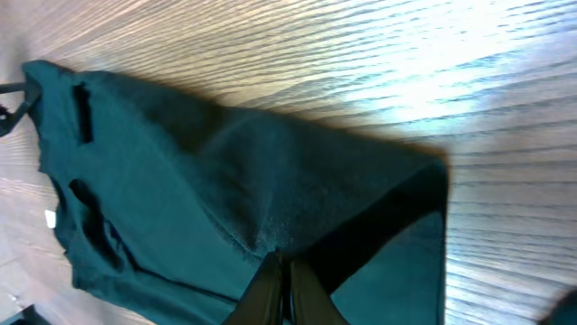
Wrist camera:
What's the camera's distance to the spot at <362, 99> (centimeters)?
The camera is 19.0 centimeters from the spot at <362, 99>.
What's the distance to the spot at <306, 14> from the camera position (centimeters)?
Somewhere near 19.6 centimeters.
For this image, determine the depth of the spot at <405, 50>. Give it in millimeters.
Its depth is about 170 millimeters.
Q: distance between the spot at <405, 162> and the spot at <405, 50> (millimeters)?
Close to 67 millimeters.
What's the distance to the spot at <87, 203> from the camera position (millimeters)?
It's 436 millimeters away.
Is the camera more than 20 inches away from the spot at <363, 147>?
No
